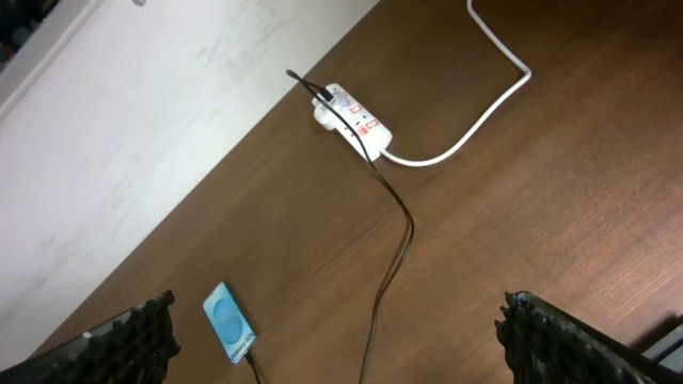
Input: depth from camera for the point at column 63, row 112
Give it in mm.
Output: 599
Input: Camera distance of the point at column 300, row 40 (mm)?
Output: 740
Input: What's nearer the camera in this picture, the point at column 476, row 241 or the point at column 56, row 125?
Output: point at column 476, row 241
Input: Find the depth of the point at column 25, row 260. Give it in mm.
Output: 740
Input: What's the camera depth reading for the point at column 361, row 214 (mm)?
Output: 599
